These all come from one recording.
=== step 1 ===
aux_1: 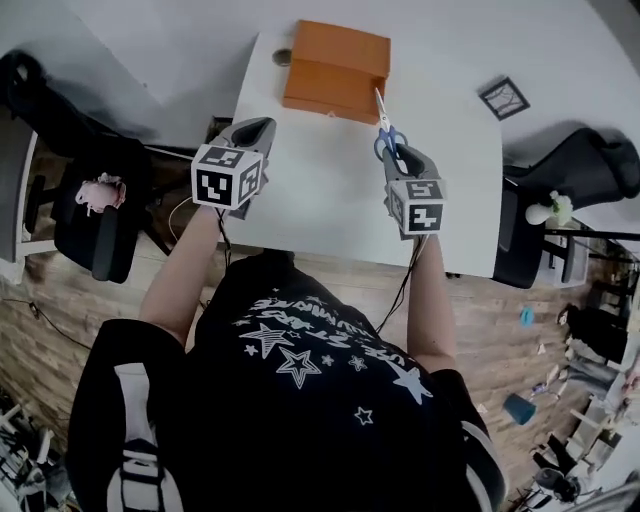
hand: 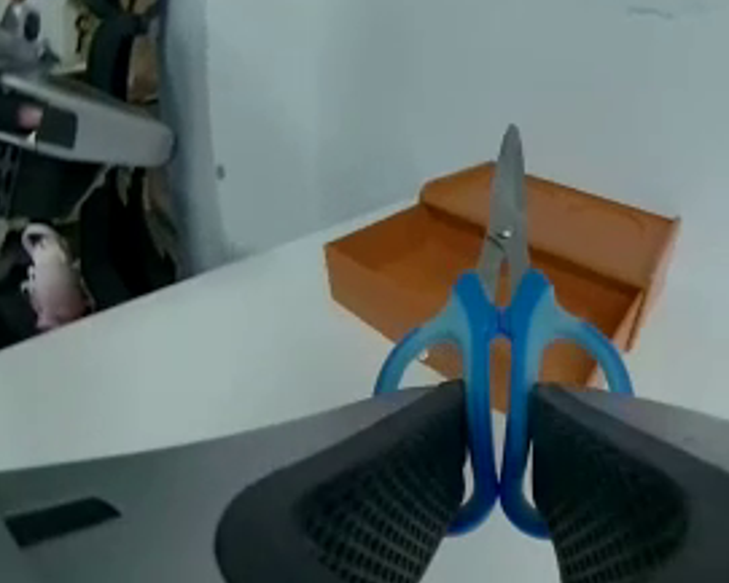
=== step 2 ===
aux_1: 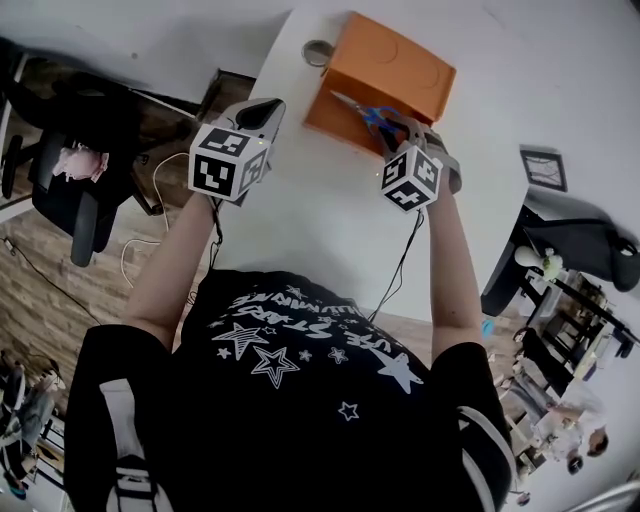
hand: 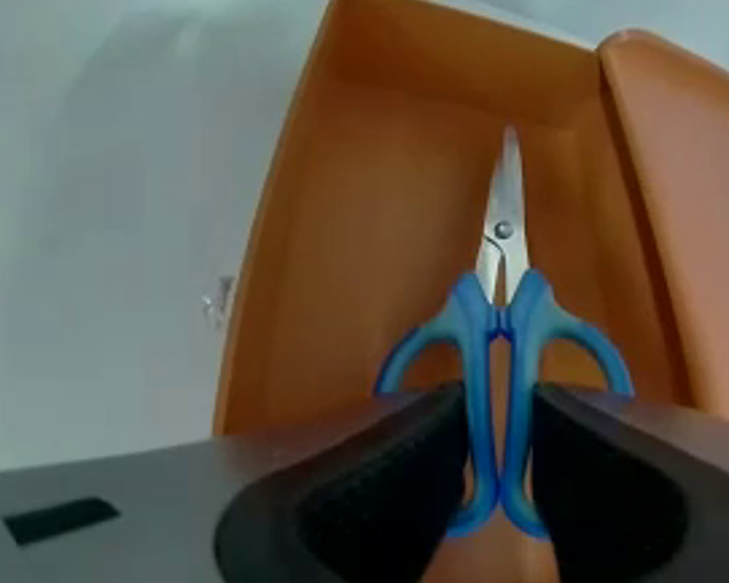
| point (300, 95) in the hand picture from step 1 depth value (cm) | 75 |
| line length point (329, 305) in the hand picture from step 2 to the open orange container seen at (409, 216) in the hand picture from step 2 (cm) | 5 |
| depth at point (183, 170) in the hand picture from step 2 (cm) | 17 |
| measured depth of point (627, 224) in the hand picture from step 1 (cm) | 37 |
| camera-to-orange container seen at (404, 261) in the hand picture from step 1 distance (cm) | 44 |
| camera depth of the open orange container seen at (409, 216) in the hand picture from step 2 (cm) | 17 |
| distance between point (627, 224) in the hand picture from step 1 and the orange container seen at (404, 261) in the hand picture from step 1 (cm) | 25 |
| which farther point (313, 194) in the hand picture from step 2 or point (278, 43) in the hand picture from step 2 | point (278, 43) in the hand picture from step 2 |
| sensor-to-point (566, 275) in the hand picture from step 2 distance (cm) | 17 |
